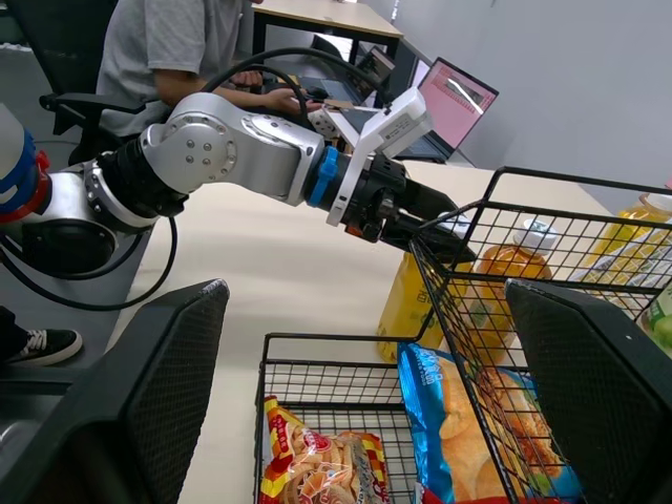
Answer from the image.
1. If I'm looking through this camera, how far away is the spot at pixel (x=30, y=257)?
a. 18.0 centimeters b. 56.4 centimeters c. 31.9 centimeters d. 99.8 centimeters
c. 31.9 centimeters
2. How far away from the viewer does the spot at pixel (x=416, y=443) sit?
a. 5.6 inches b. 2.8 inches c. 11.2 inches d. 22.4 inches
c. 11.2 inches
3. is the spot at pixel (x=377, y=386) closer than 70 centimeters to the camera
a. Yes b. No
a. Yes
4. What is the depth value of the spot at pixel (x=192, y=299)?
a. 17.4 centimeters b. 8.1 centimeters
b. 8.1 centimeters
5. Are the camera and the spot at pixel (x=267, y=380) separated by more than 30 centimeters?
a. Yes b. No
a. Yes
